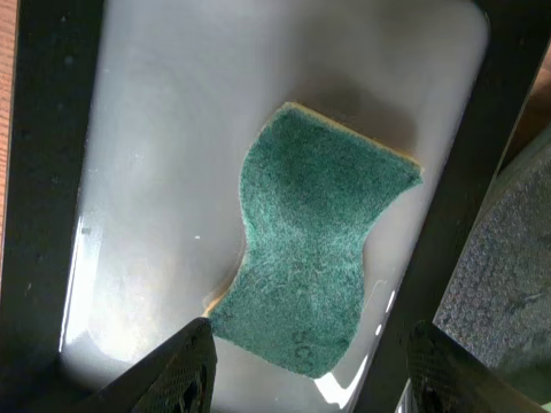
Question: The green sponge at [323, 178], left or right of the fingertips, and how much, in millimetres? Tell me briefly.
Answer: 5 mm to the right.

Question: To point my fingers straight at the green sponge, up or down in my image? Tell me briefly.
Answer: Up.

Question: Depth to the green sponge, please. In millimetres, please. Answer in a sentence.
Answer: That's 155 mm.

